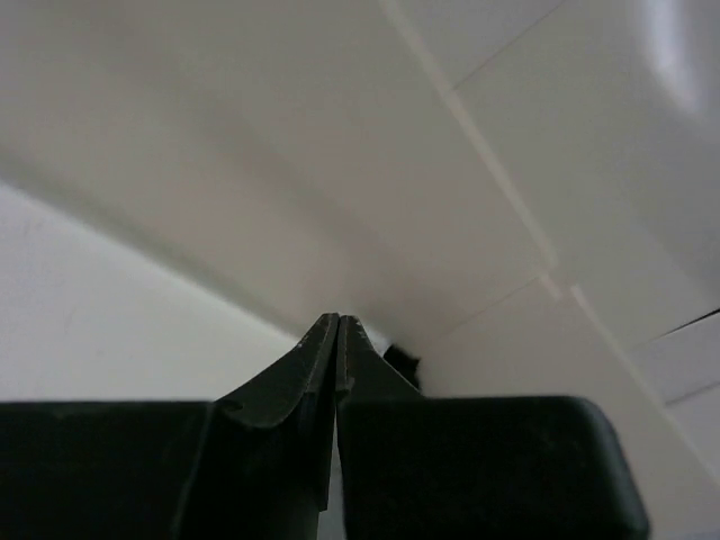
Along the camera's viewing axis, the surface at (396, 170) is 733 millimeters out.
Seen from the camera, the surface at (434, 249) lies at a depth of 889 millimeters.
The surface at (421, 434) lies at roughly 32 millimeters from the camera.
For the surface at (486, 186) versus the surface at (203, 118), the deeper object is the surface at (486, 186).
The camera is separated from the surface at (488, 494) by 29 millimeters.
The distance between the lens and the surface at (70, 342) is 527 millimeters.
